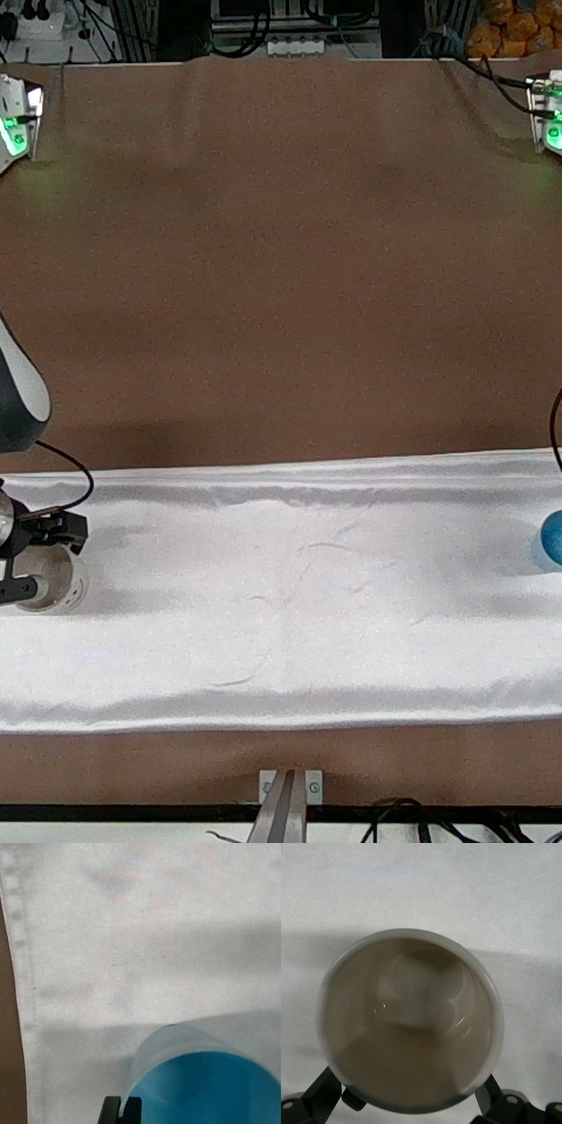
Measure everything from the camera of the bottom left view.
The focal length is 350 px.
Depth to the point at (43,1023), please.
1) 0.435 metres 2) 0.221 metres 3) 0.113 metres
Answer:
2) 0.221 metres
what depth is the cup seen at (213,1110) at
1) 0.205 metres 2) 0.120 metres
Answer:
1) 0.205 metres
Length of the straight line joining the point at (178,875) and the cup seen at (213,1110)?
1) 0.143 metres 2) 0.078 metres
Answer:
1) 0.143 metres
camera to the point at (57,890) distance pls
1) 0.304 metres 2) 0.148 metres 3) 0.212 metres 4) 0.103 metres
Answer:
3) 0.212 metres
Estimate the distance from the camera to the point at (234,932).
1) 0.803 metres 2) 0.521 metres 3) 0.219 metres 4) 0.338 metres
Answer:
3) 0.219 metres
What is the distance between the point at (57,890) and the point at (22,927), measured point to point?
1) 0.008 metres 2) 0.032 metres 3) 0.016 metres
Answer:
2) 0.032 metres
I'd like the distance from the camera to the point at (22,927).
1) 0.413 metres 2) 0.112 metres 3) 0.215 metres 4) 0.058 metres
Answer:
3) 0.215 metres
